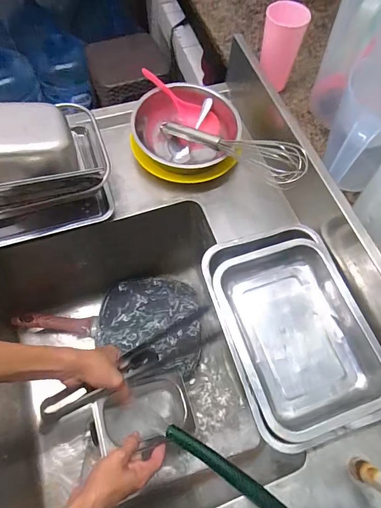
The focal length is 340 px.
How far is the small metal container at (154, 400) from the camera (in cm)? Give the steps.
Edge pixels: (96, 431), (189, 400)
Physical span across the line of sight: about 17.7 cm
Apparent span = sqrt((189 - 96)^2 + (431 - 400)^2) = 98 px
Depth = focal length * physical span / apparent span = 340 * 17.7 / 98 = 61.4 cm
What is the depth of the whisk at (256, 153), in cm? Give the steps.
Edge pixels: (162, 131), (307, 158)
Physical span across the line of sight: about 26.6 cm
Apparent span = sqrt((307 - 162)^2 + (158 - 131)^2) = 147 px
Depth = focal length * physical span / apparent span = 340 * 26.6 / 147 = 61.5 cm
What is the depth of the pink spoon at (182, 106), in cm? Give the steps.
Edge pixels: (142, 68), (219, 134)
Physical span across the line of sight: about 20.3 cm
Apparent span = sqrt((219 - 142)^2 + (134 - 68)^2) = 101 px
Depth = focal length * physical span / apparent span = 340 * 20.3 / 101 = 68.3 cm
